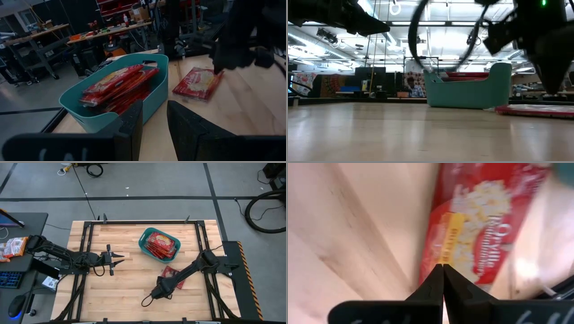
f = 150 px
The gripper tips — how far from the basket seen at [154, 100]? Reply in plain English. The separation between the fingertips and the basket seen at [154, 100] measures 10.1 inches.
